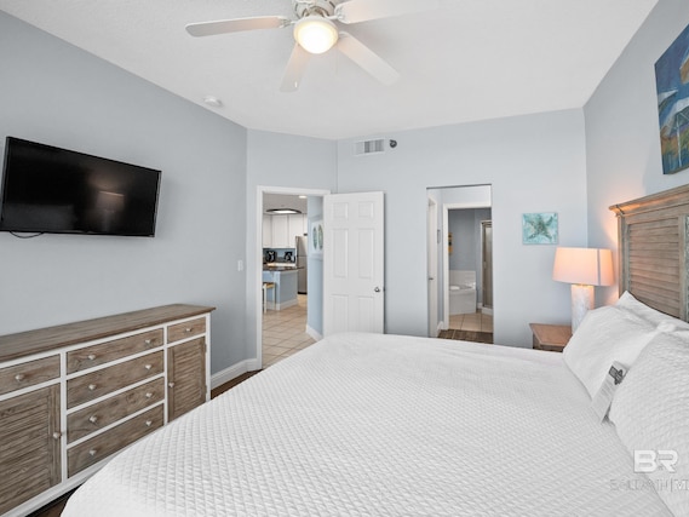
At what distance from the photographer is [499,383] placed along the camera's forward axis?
5.06 ft

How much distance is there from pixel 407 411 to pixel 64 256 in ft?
7.61

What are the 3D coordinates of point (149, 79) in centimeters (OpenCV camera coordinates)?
(-156, -144, 264)

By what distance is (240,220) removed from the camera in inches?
143

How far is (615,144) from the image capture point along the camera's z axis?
2310 millimetres

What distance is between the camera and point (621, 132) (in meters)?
2.20

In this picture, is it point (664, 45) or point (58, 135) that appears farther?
point (58, 135)

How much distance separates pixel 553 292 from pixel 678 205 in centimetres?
192

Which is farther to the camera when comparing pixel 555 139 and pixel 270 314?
pixel 270 314

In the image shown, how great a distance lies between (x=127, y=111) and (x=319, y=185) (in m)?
1.99

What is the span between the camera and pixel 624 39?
206 cm

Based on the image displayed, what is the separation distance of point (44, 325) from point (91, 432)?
726mm

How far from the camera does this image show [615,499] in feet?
2.75

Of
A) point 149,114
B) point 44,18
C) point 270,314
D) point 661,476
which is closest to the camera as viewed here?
point 661,476

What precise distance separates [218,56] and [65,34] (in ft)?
2.96

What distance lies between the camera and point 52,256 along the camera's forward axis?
6.85 feet

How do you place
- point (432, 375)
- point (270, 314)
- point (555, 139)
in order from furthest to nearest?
point (270, 314)
point (555, 139)
point (432, 375)

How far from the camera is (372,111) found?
3214 millimetres

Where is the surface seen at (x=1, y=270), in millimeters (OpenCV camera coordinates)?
(-1925, 69, 1866)

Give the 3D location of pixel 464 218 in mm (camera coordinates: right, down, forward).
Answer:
(2616, -866, 7061)

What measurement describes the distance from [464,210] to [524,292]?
13.2 ft

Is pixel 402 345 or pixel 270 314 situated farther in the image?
pixel 270 314

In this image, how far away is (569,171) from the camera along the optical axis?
315 centimetres
